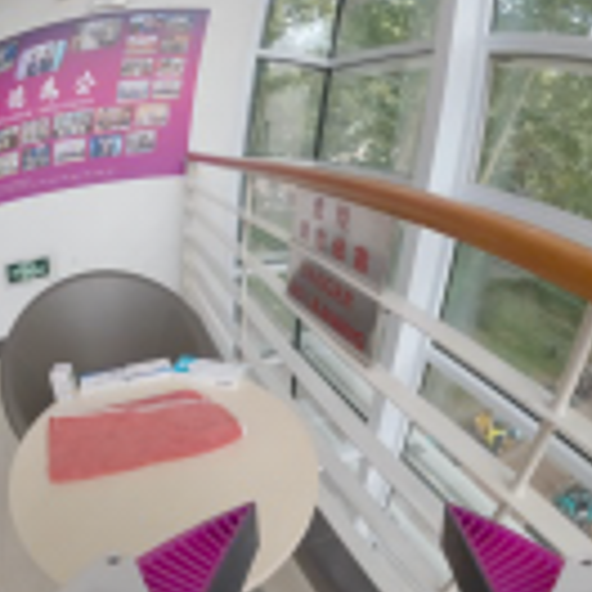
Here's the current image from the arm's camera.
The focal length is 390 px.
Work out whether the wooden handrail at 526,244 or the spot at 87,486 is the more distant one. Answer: the spot at 87,486
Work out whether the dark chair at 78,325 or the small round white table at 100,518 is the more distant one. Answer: the dark chair
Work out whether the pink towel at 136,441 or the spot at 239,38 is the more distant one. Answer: the spot at 239,38
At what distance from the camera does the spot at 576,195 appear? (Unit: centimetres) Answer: Maybe 118.6 cm.
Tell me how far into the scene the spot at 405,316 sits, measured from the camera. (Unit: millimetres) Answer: Looks like 625 mm.
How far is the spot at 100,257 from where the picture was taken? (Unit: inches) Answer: 94.1 in or so.
